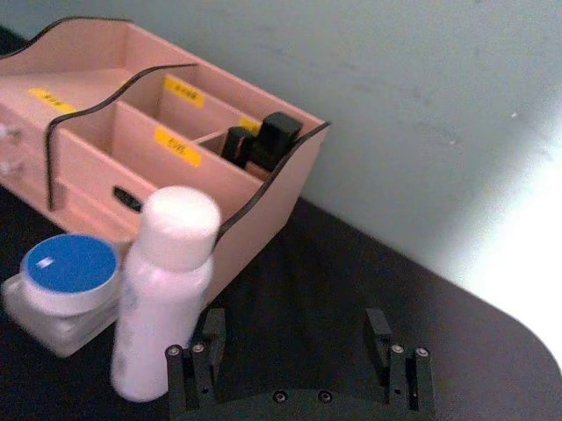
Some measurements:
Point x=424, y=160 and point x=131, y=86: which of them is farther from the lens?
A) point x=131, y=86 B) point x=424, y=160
B
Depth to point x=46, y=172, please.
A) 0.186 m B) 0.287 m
B
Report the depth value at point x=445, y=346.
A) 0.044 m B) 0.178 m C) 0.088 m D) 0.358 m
D
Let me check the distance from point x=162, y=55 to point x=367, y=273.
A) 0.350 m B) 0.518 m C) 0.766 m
A
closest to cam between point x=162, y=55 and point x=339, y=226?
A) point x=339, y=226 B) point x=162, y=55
B
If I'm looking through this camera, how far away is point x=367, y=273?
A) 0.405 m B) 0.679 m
A
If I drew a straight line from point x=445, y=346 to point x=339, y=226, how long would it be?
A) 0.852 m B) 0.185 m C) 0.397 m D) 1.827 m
B
